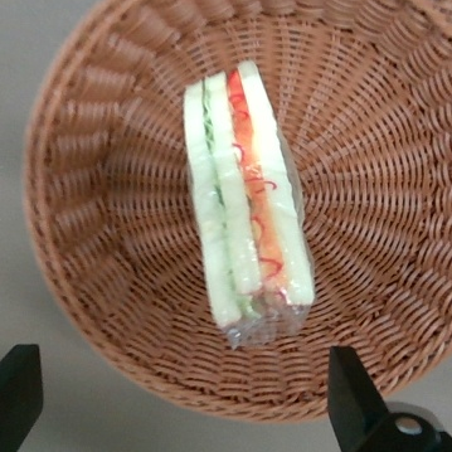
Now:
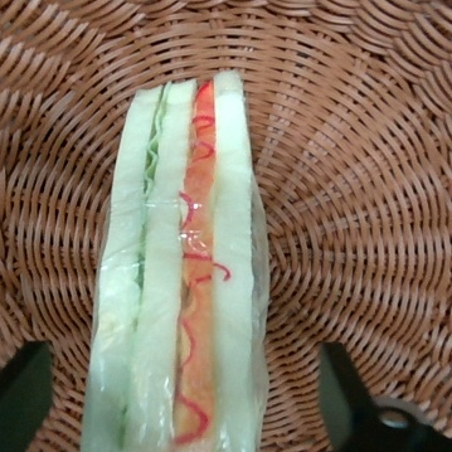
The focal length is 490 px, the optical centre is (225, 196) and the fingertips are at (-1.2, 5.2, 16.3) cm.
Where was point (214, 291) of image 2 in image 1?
[268, 196]
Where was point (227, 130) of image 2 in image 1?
[254, 100]
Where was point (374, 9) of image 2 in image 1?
out of view
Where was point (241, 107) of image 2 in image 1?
[260, 83]
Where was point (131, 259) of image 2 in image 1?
[212, 189]
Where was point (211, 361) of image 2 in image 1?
[275, 233]
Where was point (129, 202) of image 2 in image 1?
[200, 157]
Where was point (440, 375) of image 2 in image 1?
[436, 249]
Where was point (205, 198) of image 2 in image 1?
[250, 143]
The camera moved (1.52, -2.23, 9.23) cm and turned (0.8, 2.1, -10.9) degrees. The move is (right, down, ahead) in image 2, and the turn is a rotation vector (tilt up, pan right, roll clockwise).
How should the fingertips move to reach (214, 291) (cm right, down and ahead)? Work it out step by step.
Same point in image 1: (268, 196)
Lens distortion: small
Without the rotation = (268, 196) rotated by (-0.8, -2.1, 10.9) degrees = (249, 209)
Disparity in y = 209 - 291 = -82 px
Pixels from centre = 209 - 196 = 13 px
Depth = (focal length * move down - pixels from centre * move ahead) / disparity = (490 * (-2.23) - 13 * 9.23) / (-82) = (-1092.7 - 119.99) / (-82) = -1212.69 / (-82) = 14.8 cm
Right of the camera = (x - centre x) * depth / focal length = (214 - 225) * 14.8 / 490 = -0.3 cm
Down from the camera = (y - centre y) * depth / focal length = (291 - 196) * 14.8 / 490 = 2.9 cm
Offset = (right, down, depth) - fingertips = (-0.3, 2.9, 14.8) - (-1.2, 5.2, 16.3) = (0.9, -2.3, -1.5) cm
Would closing now pinch that exact spot? no
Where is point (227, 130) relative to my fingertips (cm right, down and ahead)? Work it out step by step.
Same point in image 1: (254, 100)
Lens distortion: small
Without the rotation = (254, 100) rotated by (-0.8, -2.1, 10.9) degrees = (253, 113)
Disparity in x = 253 - 227 = 26 px
Pixels from centre = 253 - 225 = 28 px
Depth = (focal length * move right - pixels from centre * move ahead) / disparity = (490 * 1.52 - 28 * 9.23) / 26 = (744.8 - 258.44) / 26 = 486.36 / 26 = 18.7 cm
Right of the camera = (x - centre x) * depth / focal length = (227 - 225) * 18.7 / 490 = 0.1 cm
Down from the camera = (y - centre y) * depth / focal length = (130 - 196) * 18.7 / 490 = -2.5 cm
Offset = (right, down, depth) - fingertips = (0.1, -2.5, 18.7) - (-1.2, 5.2, 16.3) = (1.3, -7.7, 2.4) cm
Would closing now pinch that exact spot? no
